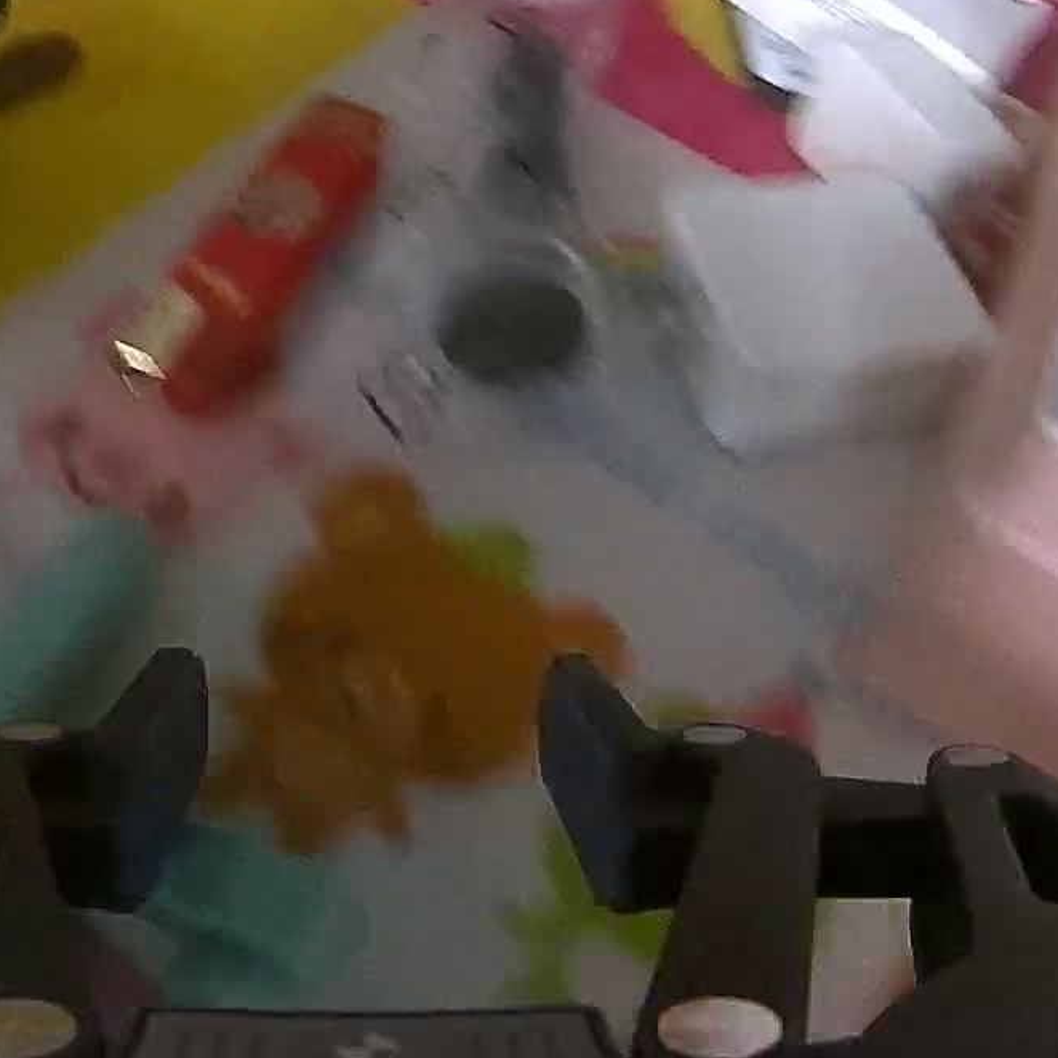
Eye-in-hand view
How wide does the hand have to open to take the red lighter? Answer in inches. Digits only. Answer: 0.8
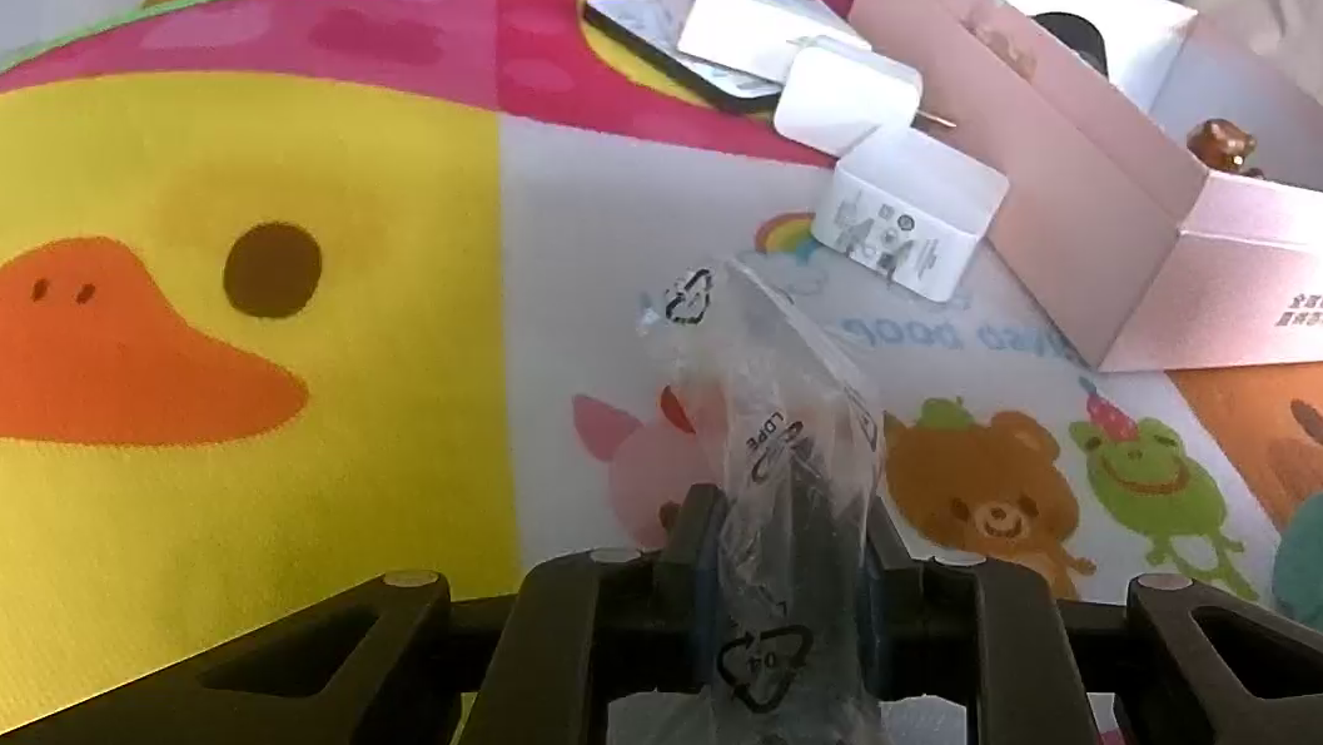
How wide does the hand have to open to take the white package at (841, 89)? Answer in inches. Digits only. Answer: 1.7
